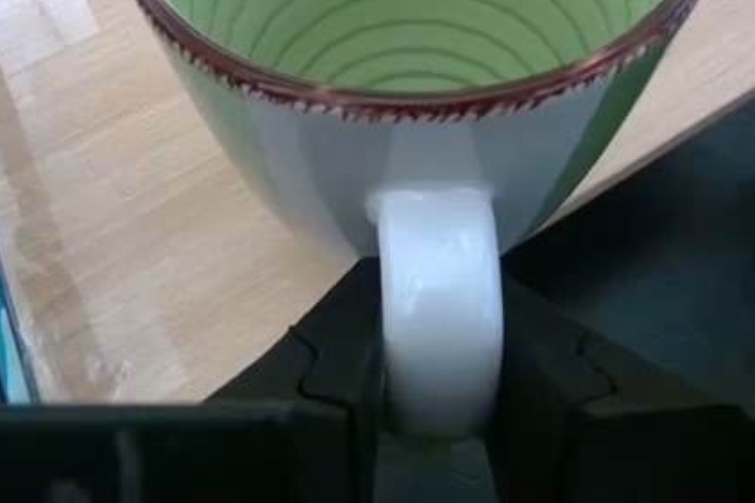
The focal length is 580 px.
(1) Suppose a person claims the lime-green mug is closer to the lens than the handle. Is that person wrong or right?
Solution: wrong
(2) Suppose a radar at the camera lens pinged once. Would the echo off the handle arrive before the echo off the lime-green mug?
Solution: yes
